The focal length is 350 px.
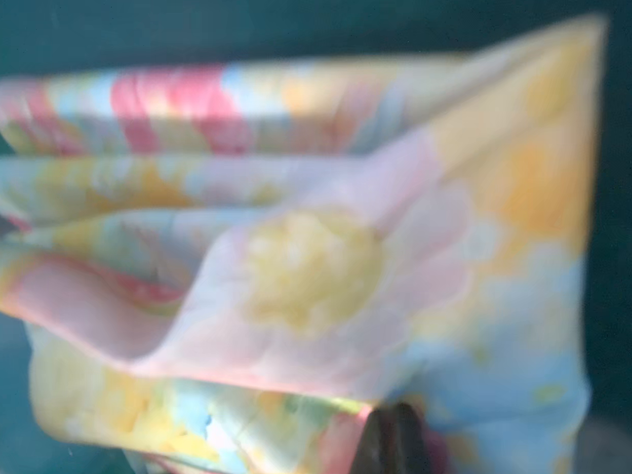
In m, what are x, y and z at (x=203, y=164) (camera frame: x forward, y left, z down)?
(0.088, 0.025, -0.016)

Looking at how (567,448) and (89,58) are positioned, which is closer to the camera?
(567,448)

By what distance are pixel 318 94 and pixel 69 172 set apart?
3.16 inches

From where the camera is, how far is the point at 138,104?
0.093m

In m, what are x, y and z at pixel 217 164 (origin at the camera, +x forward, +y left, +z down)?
(0.086, 0.022, -0.016)

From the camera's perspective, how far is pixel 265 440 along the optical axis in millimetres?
107

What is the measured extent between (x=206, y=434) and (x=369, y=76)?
0.375 ft

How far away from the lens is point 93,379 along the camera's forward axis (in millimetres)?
138

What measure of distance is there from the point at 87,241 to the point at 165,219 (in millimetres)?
30

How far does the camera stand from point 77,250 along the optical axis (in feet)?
0.366

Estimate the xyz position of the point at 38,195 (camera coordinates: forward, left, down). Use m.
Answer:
(0.118, 0.079, -0.011)

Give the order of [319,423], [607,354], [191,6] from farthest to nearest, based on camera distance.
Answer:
[319,423]
[191,6]
[607,354]

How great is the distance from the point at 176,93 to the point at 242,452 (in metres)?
0.098

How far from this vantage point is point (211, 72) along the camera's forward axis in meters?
0.081

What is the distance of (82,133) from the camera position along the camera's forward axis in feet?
0.352

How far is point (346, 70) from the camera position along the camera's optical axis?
65 millimetres

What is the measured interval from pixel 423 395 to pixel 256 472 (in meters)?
0.063

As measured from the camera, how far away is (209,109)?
0.083m

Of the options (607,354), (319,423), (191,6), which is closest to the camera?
(607,354)

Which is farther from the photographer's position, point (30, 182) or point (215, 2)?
point (30, 182)

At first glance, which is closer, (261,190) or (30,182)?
(261,190)

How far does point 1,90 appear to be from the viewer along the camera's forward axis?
12.1 cm

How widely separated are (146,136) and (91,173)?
23 mm
